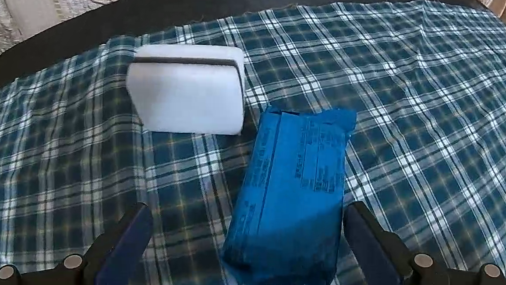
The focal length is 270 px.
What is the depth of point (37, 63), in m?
0.210
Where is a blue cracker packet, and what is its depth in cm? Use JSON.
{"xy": [283, 238], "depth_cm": 10.4}
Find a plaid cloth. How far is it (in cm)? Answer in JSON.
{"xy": [468, 153], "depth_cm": 14.7}
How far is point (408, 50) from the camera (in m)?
0.207
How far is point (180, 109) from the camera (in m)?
0.141
